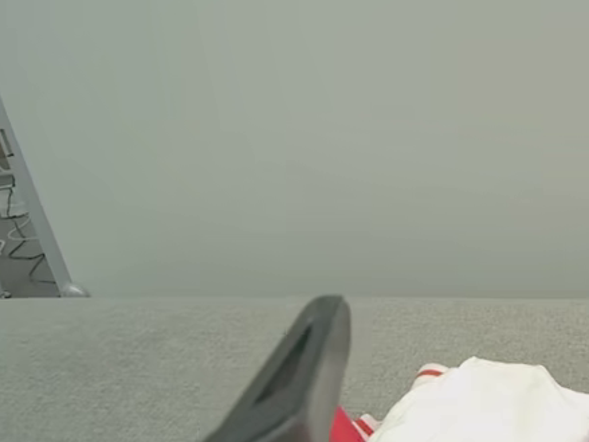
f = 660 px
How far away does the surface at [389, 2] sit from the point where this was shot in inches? 24.0
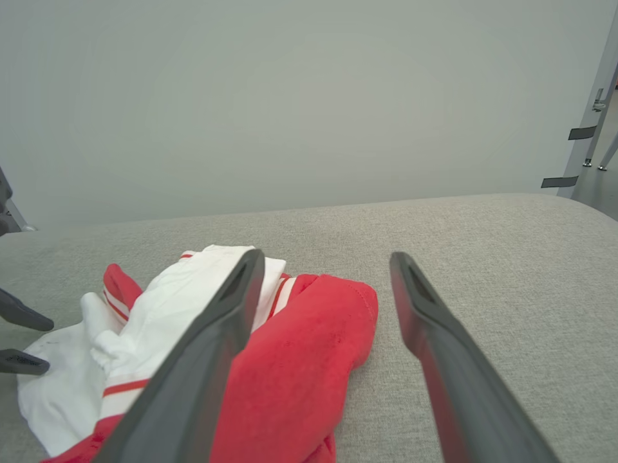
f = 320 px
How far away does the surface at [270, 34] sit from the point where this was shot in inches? 18.8
